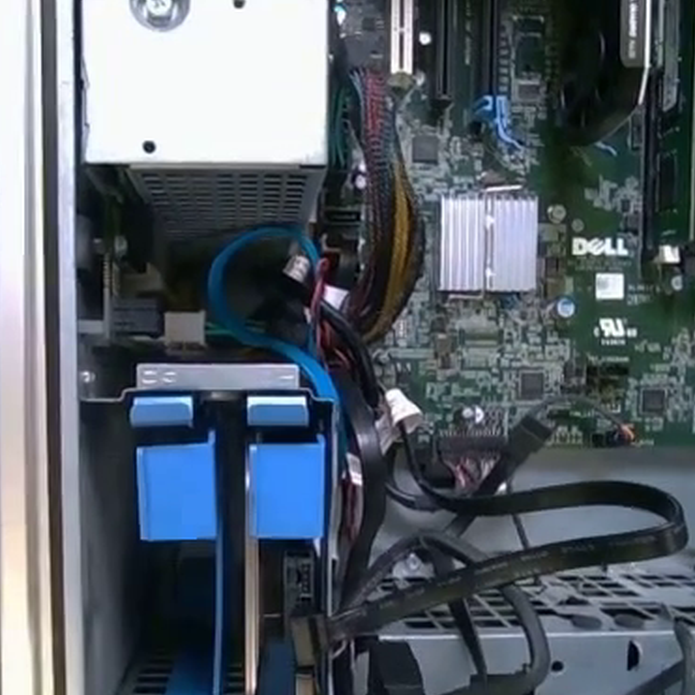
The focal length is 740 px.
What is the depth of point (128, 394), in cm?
19.9
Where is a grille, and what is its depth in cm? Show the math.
Position in the image: (193, 201)
Opposite edges: (151, 205), (315, 203)
Span in pixels = √((315 − 151)² + (205 − 203)²) = 164 px
True span ≈ 4.9 cm
Distance = focal length × true span / span in pixels = 740 × 4.9 / 164 = 22.1 cm
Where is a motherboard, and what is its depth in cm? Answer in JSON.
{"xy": [606, 266], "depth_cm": 33.6}
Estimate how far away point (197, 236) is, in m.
0.259
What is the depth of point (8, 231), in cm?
34.6
